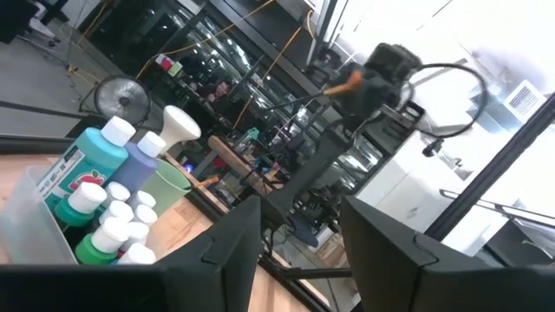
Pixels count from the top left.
### How does the arm need to move the fingertips, in the gripper frame, to reach the bottles at (x=108, y=213)? Answer in cm. Just the number. Use signs: + is right and up and forward.
-18.4, -9.4, 15.1

